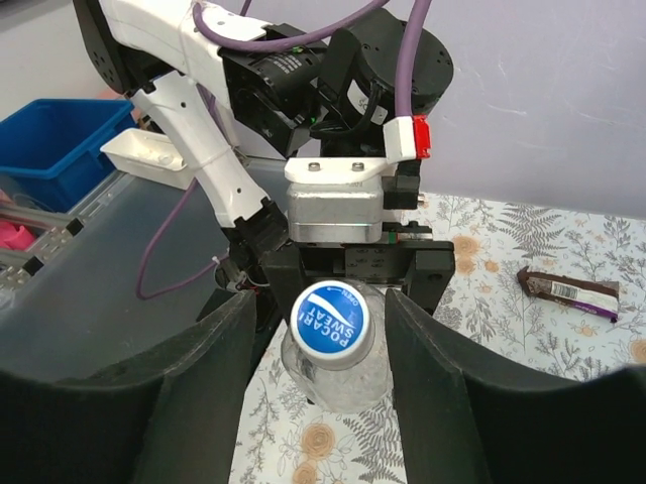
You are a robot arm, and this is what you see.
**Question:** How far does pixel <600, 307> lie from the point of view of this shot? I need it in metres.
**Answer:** 0.503 metres, roughly.

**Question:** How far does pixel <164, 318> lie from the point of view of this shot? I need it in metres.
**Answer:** 0.621 metres, roughly.

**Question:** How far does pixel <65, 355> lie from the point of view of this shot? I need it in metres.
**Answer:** 0.603 metres, roughly.

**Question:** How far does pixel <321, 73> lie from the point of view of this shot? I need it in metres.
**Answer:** 0.249 metres, roughly.

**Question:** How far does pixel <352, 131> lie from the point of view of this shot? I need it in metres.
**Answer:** 0.246 metres, roughly.

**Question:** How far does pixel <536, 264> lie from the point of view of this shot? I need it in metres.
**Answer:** 0.584 metres, roughly.

